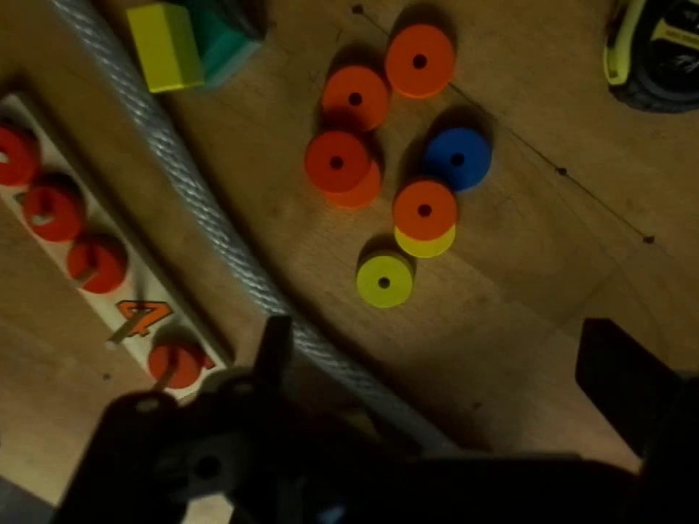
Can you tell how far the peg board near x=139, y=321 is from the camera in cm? 34.5cm.
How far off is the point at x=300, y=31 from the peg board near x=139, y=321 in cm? 20.5cm.
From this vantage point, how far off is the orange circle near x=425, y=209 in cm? 30.9cm.
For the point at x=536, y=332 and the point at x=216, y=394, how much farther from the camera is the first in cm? 23.6cm.
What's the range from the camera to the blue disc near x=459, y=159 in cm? 30.4cm.
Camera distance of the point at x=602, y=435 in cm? 37.5cm.
